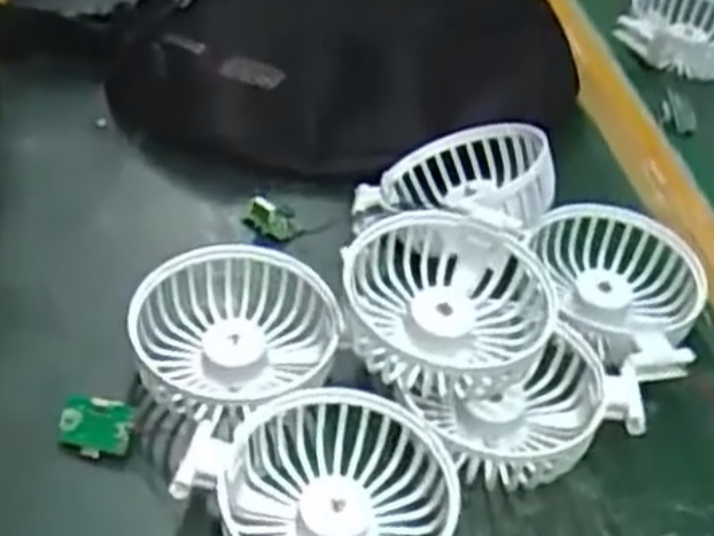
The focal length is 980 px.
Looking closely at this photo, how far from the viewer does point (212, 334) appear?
1.454 feet

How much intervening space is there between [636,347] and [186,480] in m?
0.209

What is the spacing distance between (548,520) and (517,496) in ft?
0.051

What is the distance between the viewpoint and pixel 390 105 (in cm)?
58.1

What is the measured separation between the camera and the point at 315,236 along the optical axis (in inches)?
20.38

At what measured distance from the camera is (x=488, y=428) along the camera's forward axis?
0.422 metres

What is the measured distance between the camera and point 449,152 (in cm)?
54.0

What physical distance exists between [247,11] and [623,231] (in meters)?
0.257

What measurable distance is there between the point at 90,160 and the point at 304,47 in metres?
0.142

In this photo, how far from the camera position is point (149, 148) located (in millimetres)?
575

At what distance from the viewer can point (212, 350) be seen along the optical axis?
43.9 centimetres

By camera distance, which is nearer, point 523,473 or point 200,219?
point 523,473

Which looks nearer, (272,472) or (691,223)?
(272,472)

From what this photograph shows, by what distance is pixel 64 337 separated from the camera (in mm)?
453

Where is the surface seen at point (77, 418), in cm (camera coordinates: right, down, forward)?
(-11.6, 6.2, 40.8)

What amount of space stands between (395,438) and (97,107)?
0.994ft

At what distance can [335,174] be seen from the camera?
21.58 inches

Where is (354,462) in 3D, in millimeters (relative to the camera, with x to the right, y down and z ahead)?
(-1, 80, 406)

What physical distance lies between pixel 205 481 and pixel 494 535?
0.119 m

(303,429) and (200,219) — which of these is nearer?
(303,429)

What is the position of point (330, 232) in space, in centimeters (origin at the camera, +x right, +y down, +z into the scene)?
(-1.4, -1.9, 51.9)
